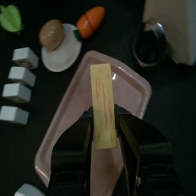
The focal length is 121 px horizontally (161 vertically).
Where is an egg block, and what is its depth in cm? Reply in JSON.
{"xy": [102, 100], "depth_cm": 12.9}
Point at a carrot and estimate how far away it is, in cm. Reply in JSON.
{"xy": [91, 21], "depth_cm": 26.4}
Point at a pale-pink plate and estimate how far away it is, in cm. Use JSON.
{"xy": [131, 93], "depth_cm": 23.3}
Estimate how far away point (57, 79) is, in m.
0.28
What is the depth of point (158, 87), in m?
0.23
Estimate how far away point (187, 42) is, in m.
0.18
